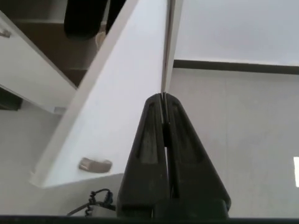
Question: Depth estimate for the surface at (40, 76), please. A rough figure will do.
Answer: That's 24 inches.

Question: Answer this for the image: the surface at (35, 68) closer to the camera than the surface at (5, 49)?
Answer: no

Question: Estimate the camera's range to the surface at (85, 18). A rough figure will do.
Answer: I'd estimate 17 inches.

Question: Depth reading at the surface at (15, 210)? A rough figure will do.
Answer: Around 41 inches.

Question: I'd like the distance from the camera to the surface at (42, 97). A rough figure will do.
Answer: Depth: 33 inches.

